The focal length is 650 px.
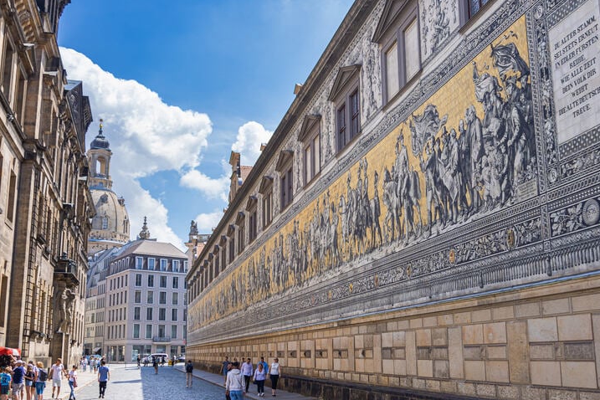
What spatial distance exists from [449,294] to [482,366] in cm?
182

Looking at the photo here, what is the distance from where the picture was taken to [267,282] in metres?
32.3

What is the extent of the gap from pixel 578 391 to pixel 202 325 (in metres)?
55.7

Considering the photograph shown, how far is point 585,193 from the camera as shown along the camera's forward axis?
9.70m

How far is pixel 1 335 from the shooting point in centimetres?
2732

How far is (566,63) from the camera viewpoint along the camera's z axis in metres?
10.4

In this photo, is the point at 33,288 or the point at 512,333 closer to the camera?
the point at 512,333

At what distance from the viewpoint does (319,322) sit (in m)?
22.7

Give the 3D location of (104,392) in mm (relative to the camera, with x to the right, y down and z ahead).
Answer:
(-8344, 8190, 27363)

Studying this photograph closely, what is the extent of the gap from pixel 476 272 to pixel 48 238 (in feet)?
101

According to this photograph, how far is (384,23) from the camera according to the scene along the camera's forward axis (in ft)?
59.4

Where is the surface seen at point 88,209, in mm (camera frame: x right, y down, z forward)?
(-20598, 955, 63158)

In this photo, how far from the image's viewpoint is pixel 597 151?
953 centimetres

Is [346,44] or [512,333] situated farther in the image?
[346,44]

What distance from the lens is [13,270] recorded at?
29.2 meters

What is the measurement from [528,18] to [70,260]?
38.7 meters

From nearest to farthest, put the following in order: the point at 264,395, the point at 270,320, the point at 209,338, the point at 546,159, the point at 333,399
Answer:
the point at 546,159
the point at 333,399
the point at 264,395
the point at 270,320
the point at 209,338

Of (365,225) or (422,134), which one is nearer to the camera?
(422,134)

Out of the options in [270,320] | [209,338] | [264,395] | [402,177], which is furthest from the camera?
[209,338]

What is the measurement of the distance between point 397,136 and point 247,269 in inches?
919

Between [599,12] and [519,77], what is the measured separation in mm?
1988

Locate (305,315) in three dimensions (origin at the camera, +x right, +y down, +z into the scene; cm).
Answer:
(23, 441, 2457)

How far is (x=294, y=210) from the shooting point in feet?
90.1
